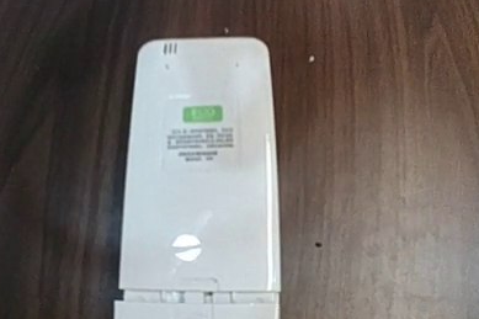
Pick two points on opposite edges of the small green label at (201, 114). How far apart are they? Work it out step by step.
Actual size ≈ 1.4 cm
Edge pixels: (184, 114), (222, 114)
Size in the image = 222 − 184 = 38 px
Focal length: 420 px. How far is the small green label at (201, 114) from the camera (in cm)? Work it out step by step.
Depth = focal length × actual size ÷ size in the image = 420 × 1.4 ÷ 38 = 15.5 cm
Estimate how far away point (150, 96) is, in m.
0.158
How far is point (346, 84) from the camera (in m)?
0.173
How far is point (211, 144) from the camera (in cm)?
14.9
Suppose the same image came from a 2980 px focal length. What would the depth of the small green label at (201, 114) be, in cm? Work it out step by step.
Depth = focal length × actual size ÷ size in the image = 2980 × 1.4 ÷ 38 = 109.8 cm
